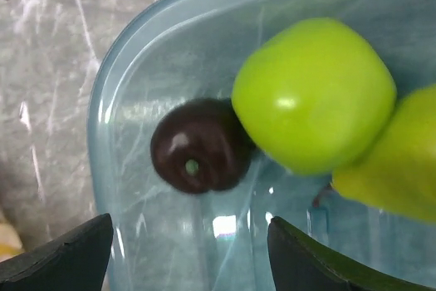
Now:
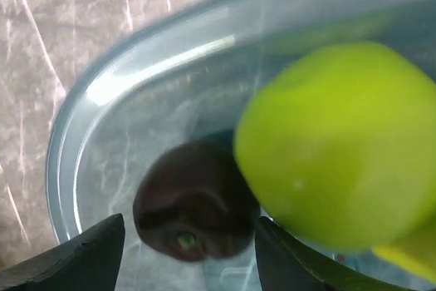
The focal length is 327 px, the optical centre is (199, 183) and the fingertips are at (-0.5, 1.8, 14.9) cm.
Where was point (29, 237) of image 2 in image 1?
[45, 194]
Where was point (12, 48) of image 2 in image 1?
[58, 26]
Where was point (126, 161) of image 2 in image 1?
[142, 123]
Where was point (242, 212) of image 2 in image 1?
[239, 152]
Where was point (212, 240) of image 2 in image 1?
[213, 167]
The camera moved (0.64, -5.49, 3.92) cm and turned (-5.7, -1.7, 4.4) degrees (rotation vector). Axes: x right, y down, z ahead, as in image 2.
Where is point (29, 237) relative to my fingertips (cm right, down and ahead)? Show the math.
Same point in image 1: (45, 194)
Lens distortion: small
Corrected for the turn = (45, 194) rotated by (5.7, 1.7, -4.4) degrees = (57, 173)
Disparity in y = 173 - 237 = -64 px
Pixels from centre = 173 - 183 = -10 px
Depth = (focal length * move down - pixels from centre * move ahead) / disparity = (327 * (-5.49) - (-10) * 3.92) / (-64) = (-1795.23 - (-39.2)) / (-64) = -1756.03 / (-64) = 27.4 cm
Right of the camera = (x - centre x) * depth / focal length = (29 - 199) * 27.4 / 327 = -14.2 cm
Down from the camera = (y - centre y) * depth / focal length = (237 - 183) * 27.4 / 327 = 4.5 cm
Offset = (right, down, depth) - fingertips = (-14.2, 4.5, 27.4) - (-0.5, 1.8, 14.9) = (-13.7, 2.7, 12.5) cm
Between the fingers? no
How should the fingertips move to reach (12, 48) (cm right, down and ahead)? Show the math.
Same point in image 1: (58, 26)
Lens distortion: small
Corrected for the turn = (58, 26) rotated by (5.7, 1.7, -4.4) degrees = (49, -2)
Disparity in y = -2 - 48 = -50 px
Pixels from centre = -2 - 183 = -185 px
Depth = (focal length * move down - pixels from centre * move ahead) / disparity = (327 * (-5.49) - (-185) * 3.92) / (-50) = (-1795.23 - (-725.2)) / (-50) = -1070.03 / (-50) = 21.4 cm
Right of the camera ≈ -12.4 cm
Down from the camera ≈ -8.9 cm
Offset = (right, down, depth) - fingertips = (-12.4, -8.9, 21.4) - (-0.5, 1.8, 14.9) = (-11.9, -10.7, 6.5) cm
Between the fingers? no
